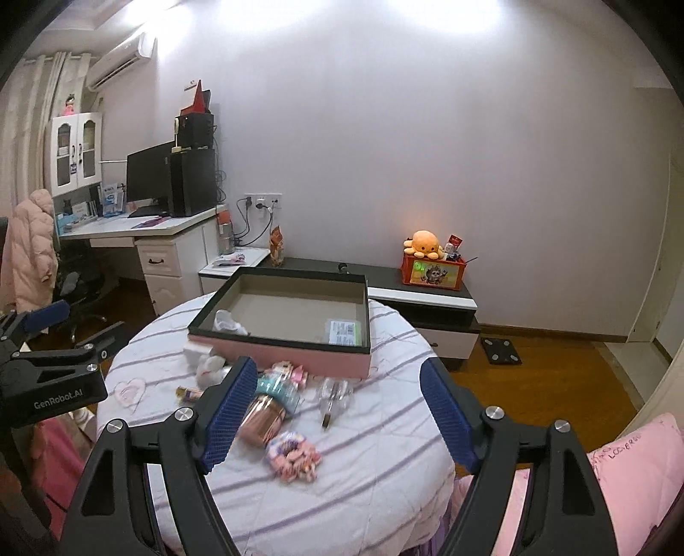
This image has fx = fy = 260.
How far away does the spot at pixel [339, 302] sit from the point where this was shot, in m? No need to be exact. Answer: 0.54
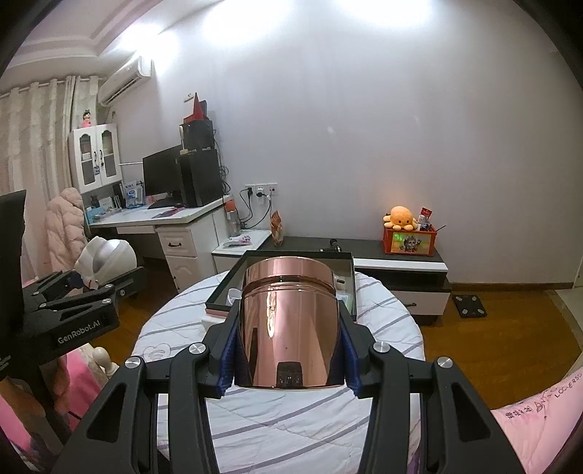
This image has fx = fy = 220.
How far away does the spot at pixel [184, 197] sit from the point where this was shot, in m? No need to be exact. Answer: 1.35
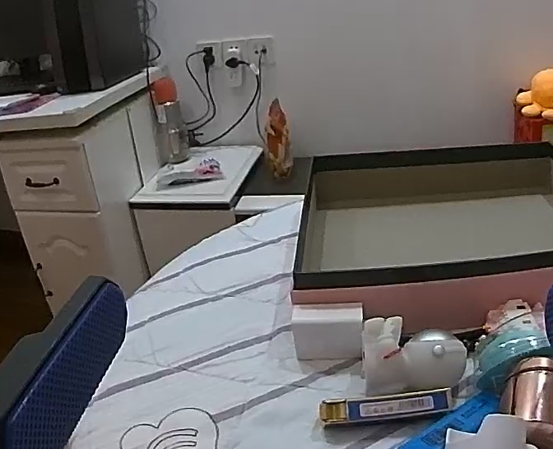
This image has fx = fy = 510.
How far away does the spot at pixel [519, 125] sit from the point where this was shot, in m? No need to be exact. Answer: 1.31
